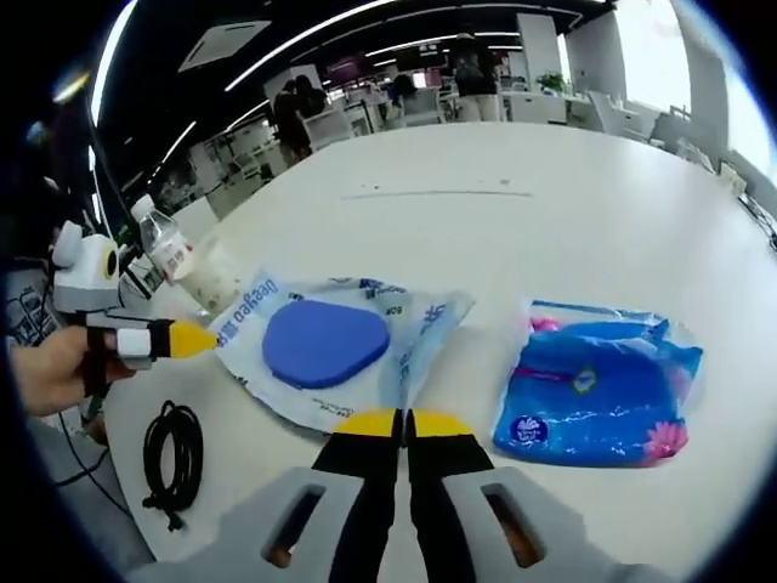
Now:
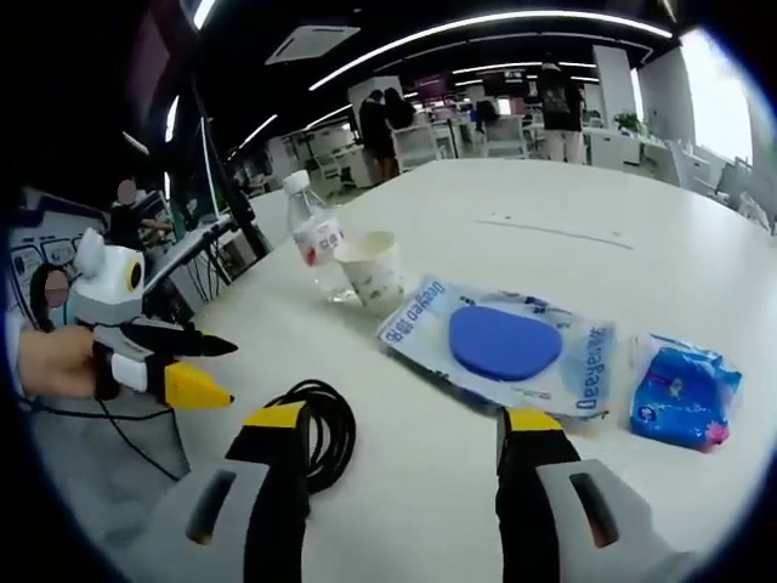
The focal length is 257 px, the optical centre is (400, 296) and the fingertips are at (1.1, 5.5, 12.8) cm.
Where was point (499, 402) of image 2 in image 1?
[291, 417]
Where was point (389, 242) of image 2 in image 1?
[211, 247]
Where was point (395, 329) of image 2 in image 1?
[221, 333]
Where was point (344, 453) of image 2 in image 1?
[189, 477]
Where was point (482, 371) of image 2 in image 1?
[286, 377]
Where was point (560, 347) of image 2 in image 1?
[386, 341]
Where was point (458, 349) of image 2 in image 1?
[267, 353]
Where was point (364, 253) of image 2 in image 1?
[194, 264]
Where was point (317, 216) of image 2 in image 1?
[161, 237]
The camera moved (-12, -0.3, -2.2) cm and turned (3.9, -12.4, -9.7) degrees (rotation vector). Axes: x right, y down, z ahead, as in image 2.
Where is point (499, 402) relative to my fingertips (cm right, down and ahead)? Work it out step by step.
In image 1: (291, 417)
Lens distortion: too large to triangulate
Depth by eye: about 16.5 cm
Right of the camera: about 7.2 cm
Down from the camera: about 7.7 cm
From the fingertips = (right, down, depth) - fingertips = (7.2, 7.7, 16.5) - (1.1, 5.5, 12.8) = (6.1, 2.2, 3.7) cm
Would the fingertips close on that exact spot? no
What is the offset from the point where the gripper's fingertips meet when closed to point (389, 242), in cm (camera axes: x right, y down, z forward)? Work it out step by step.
In image 1: (211, 247)
Lens distortion: too large to triangulate
Depth by eye: about 27.8 cm
Right of the camera: about -1.2 cm
Down from the camera: about -6.0 cm
From the fingertips = (right, down, depth) - fingertips = (-1.2, -6.0, 27.8) - (1.1, 5.5, 12.8) = (-2.3, -11.5, 15.0) cm
Would the fingertips close on that exact spot? no
